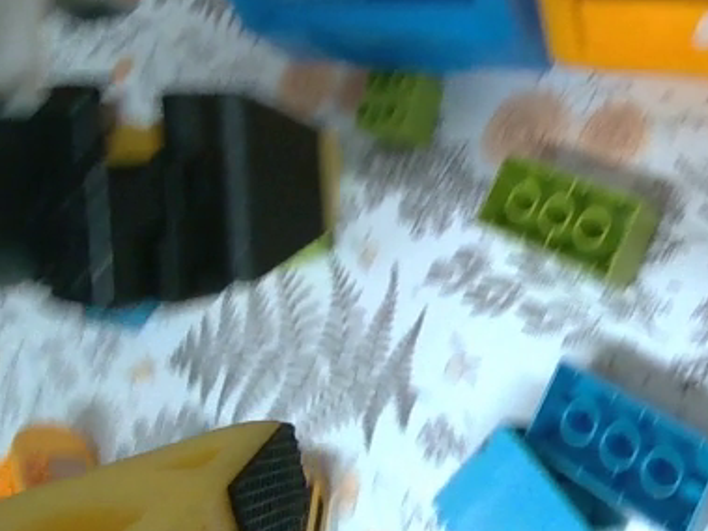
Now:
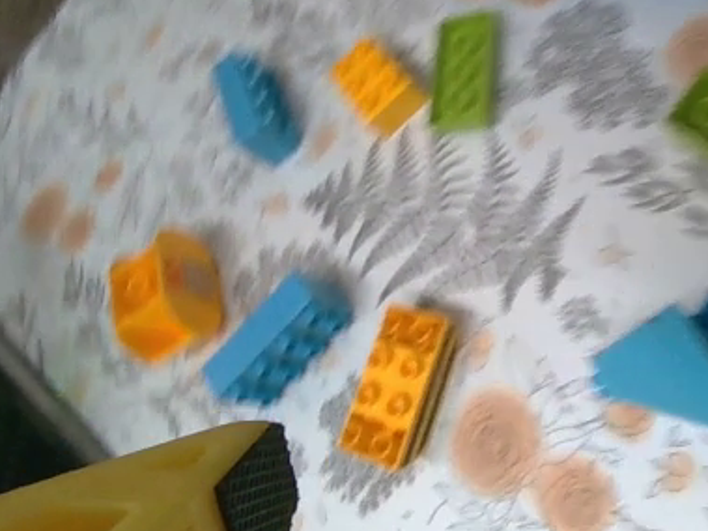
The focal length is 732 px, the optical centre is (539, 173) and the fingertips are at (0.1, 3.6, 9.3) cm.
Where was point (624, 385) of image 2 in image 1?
[470, 520]
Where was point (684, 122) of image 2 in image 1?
[499, 218]
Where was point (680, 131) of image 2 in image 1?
[499, 227]
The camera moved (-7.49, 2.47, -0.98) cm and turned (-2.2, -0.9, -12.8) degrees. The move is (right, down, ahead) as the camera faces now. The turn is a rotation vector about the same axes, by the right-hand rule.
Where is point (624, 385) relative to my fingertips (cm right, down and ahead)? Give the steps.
Same point in image 1: (470, 520)
Lens distortion: small
With the camera's turn undone = (470, 520) rotated by (2.2, 0.9, 12.8) degrees = (412, 464)
Parallax in x = 412 - 624 = -212 px
Pixels from centre = 412 - 539 = -127 px
Depth = (focal length × move right - pixels from centre × move ahead) / parallax = (732 × (-7.49) - (-127) × (-0.98)) / (-212) = (-5482.68 - 124.46) / (-212) = -5607.14 / (-212) = 26.4 cm
Right of the camera = (x - centre x) × depth / focal length = (624 - 539) × 26.4 / 732 = 3.1 cm
Down from the camera = (y - centre y) × depth / focal length = (385 - 173) × 26.4 / 732 = 7.6 cm
Offset = (right, down, depth) - fingertips = (3.1, 7.6, 26.4) - (0.1, 3.6, 9.3) = (3.0, 4.0, 17.1) cm
Between the fingers? no
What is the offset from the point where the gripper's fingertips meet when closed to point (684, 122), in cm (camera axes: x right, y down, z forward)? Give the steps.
Same point in image 1: (499, 218)
Lens distortion: small
With the camera's turn undone = (499, 218) rotated by (2.2, 0.9, 12.8) degrees = (505, 181)
Parallax in x = 505 - 684 = -179 px
Pixels from centre = 505 - 539 = -34 px
Depth = (focal length × move right - pixels from centre × move ahead) / parallax = (732 × (-7.49) - (-34) × (-0.98)) / (-179) = (-5482.68 - 33.32) / (-179) = -5516 / (-179) = 30.8 cm
Right of the camera = (x - centre x) × depth / focal length = (684 - 539) × 30.8 / 732 = 6.1 cm
Down from the camera = (y - centre y) × depth / focal length = (122 - 173) × 30.8 / 732 = -2.1 cm
Offset = (right, down, depth) - fingertips = (6.1, -2.1, 30.8) - (0.1, 3.6, 9.3) = (6.0, -5.7, 21.5) cm
Between the fingers? no
